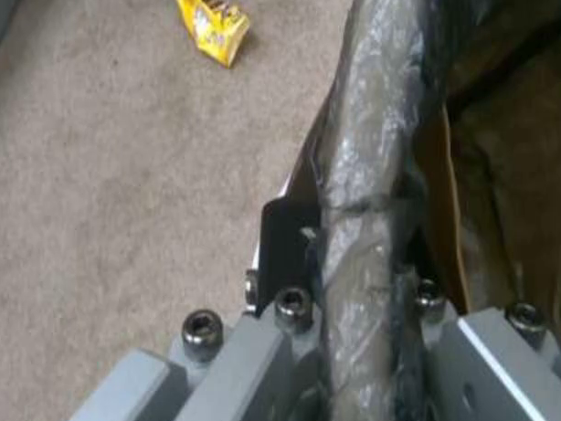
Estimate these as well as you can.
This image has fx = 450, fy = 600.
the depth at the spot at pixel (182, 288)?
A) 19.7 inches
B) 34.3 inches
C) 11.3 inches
A) 19.7 inches
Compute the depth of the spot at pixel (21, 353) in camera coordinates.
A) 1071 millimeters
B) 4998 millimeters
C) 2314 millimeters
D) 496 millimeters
D) 496 millimeters
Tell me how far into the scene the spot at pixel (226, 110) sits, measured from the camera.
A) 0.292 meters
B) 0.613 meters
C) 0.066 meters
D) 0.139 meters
B) 0.613 meters
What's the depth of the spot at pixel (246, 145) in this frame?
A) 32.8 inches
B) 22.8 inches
B) 22.8 inches
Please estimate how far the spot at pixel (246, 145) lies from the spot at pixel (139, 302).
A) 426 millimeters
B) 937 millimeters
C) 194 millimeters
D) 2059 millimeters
C) 194 millimeters
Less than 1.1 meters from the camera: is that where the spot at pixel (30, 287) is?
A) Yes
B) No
A) Yes
